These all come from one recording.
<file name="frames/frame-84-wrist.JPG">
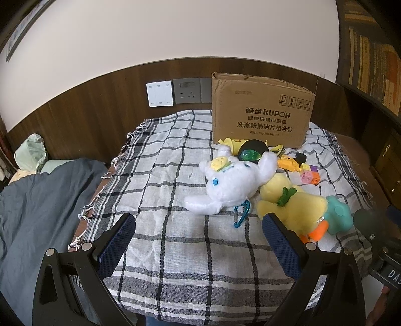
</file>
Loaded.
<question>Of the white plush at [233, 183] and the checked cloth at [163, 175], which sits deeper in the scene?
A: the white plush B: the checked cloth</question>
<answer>B: the checked cloth</answer>
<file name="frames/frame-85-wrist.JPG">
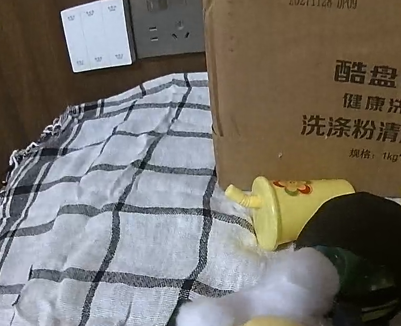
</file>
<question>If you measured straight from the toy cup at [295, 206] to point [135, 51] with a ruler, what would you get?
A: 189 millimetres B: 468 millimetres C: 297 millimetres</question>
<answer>C: 297 millimetres</answer>
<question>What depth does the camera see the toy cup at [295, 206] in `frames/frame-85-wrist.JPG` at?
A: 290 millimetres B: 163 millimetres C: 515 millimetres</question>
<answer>B: 163 millimetres</answer>
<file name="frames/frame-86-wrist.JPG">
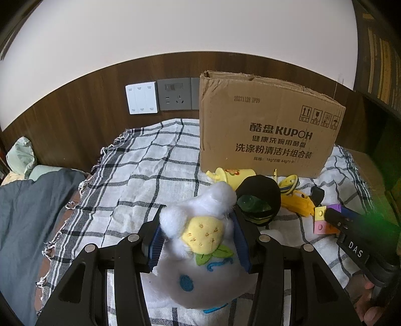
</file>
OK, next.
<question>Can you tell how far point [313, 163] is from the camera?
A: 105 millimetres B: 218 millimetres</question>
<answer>B: 218 millimetres</answer>
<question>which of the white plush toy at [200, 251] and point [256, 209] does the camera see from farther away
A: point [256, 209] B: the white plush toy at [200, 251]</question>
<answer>A: point [256, 209]</answer>
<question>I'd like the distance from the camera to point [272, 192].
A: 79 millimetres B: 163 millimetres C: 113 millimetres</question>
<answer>B: 163 millimetres</answer>
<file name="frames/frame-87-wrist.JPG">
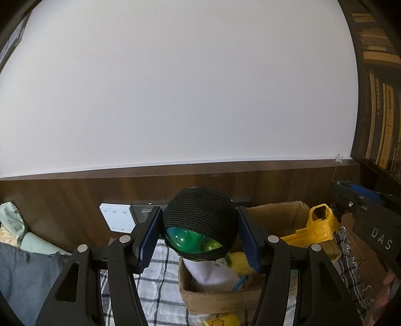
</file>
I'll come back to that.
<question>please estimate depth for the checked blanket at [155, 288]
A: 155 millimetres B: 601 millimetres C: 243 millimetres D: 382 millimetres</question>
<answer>C: 243 millimetres</answer>
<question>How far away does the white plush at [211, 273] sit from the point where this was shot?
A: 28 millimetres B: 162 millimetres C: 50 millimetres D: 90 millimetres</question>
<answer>B: 162 millimetres</answer>
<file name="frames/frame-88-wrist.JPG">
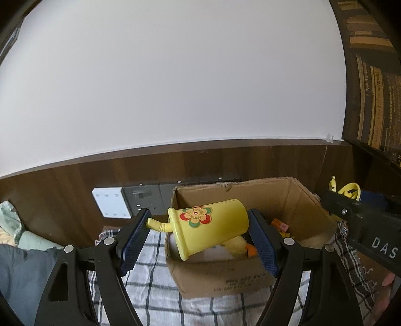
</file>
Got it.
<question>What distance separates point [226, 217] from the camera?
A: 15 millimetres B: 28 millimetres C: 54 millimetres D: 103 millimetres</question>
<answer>D: 103 millimetres</answer>
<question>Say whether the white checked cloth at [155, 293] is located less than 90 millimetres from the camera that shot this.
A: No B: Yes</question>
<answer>A: No</answer>
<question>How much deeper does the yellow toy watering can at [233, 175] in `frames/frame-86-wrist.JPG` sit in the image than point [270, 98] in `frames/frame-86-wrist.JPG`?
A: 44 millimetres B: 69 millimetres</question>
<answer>A: 44 millimetres</answer>
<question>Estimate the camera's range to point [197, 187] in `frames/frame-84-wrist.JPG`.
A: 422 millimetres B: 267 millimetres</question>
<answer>B: 267 millimetres</answer>
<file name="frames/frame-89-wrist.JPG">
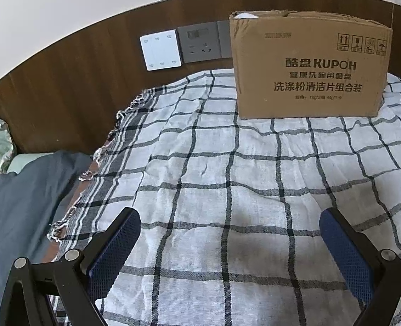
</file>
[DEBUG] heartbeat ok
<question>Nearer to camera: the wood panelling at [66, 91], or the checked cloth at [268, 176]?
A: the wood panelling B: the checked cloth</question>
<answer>B: the checked cloth</answer>
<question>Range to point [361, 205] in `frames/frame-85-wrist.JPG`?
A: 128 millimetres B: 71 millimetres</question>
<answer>A: 128 millimetres</answer>
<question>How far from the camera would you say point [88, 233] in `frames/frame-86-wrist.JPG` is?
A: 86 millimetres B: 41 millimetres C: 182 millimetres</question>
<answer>C: 182 millimetres</answer>
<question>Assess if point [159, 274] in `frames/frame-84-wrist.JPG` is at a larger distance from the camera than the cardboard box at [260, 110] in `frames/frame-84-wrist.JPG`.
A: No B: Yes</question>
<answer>A: No</answer>
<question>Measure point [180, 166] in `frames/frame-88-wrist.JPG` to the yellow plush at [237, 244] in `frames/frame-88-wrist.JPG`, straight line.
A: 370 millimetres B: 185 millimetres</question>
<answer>B: 185 millimetres</answer>
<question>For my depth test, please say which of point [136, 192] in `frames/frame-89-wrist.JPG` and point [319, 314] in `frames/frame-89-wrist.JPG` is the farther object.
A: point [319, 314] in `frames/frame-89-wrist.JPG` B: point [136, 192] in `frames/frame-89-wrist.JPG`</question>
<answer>B: point [136, 192] in `frames/frame-89-wrist.JPG`</answer>
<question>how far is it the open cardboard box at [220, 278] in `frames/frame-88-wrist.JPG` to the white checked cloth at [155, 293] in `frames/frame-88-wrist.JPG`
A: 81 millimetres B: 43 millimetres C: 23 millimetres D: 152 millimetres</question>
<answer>D: 152 millimetres</answer>
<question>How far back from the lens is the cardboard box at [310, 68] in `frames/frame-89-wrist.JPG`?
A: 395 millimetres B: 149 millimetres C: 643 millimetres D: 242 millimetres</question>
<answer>D: 242 millimetres</answer>
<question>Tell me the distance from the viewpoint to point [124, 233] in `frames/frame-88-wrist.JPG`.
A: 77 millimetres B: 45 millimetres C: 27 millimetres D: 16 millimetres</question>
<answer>A: 77 millimetres</answer>
